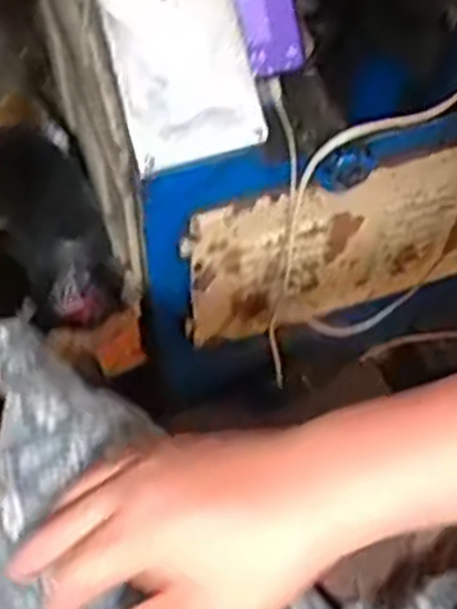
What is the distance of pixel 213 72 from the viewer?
80.3 cm

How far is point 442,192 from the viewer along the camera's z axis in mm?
992

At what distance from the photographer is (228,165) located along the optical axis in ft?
2.760

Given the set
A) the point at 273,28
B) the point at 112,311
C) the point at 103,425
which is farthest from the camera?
the point at 112,311

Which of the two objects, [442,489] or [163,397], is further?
[163,397]

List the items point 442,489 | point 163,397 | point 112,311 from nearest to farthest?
1. point 442,489
2. point 112,311
3. point 163,397

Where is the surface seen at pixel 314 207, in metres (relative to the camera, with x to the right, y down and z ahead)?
(0.092, -0.104, 0.938)

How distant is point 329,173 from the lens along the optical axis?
0.836 m

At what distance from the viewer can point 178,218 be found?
2.923 ft

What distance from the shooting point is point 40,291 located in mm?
1096

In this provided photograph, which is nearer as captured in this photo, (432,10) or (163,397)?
(432,10)

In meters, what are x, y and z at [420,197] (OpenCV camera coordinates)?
(0.217, -0.122, 0.993)

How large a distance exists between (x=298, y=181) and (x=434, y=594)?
493mm

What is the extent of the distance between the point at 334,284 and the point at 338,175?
331 millimetres

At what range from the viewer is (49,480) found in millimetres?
473

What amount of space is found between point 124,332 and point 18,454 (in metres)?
0.671

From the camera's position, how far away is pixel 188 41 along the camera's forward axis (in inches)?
31.13

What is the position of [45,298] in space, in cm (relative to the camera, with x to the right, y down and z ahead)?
(-22.9, -0.8, 110.1)

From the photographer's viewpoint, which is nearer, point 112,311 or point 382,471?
point 382,471

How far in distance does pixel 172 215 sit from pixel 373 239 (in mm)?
283

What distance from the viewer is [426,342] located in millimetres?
1384

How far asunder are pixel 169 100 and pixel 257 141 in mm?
94

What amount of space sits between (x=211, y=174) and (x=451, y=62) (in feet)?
0.978
